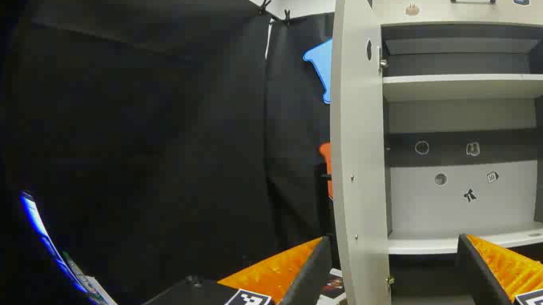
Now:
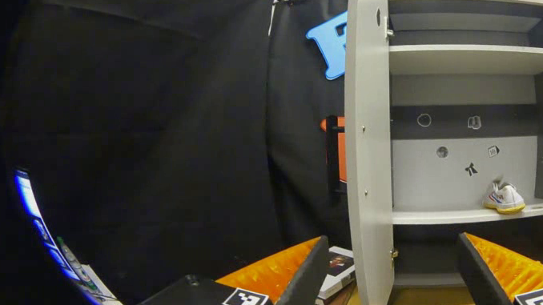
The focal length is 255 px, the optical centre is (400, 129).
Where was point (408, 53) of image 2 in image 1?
[402, 84]
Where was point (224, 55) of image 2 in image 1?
[220, 79]
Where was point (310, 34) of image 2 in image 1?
[307, 56]
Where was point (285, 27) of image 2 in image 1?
[282, 48]
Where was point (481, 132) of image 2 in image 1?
[480, 158]
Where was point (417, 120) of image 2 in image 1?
[415, 147]
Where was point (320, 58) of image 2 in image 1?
[318, 80]
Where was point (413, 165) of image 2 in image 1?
[411, 192]
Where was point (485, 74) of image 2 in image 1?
[484, 99]
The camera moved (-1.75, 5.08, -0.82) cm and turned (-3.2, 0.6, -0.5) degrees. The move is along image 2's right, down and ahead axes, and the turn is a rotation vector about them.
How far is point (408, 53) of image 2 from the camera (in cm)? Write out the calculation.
In image 1: (402, 84)
Lens distortion: too large to triangulate
Estimated depth ≈ 57.5 cm
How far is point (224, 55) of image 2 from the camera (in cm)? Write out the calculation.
In image 1: (220, 79)
Lens distortion: too large to triangulate
Estimated depth ≈ 71.9 cm
